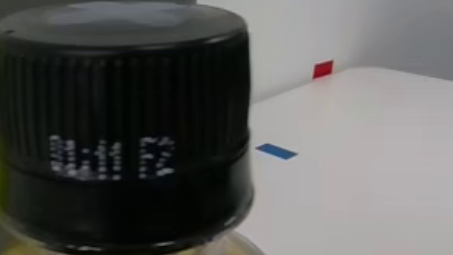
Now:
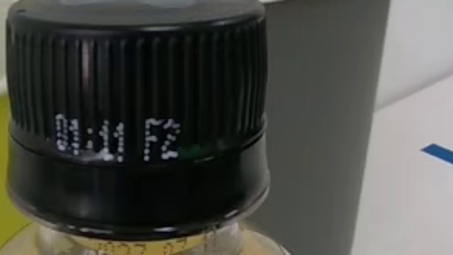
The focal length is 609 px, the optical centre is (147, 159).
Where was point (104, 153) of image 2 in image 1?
moved
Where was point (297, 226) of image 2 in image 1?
hidden
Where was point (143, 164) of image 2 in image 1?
moved
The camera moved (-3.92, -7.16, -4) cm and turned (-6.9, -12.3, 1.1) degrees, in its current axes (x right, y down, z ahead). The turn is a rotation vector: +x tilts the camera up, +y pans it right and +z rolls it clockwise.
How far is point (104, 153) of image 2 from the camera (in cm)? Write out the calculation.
In image 1: it moved, so can't triangulate
Depth by eye ≈ 7.8 cm
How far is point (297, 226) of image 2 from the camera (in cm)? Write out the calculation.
In image 1: hidden, so can't triangulate
Depth by eye ≈ 35.7 cm
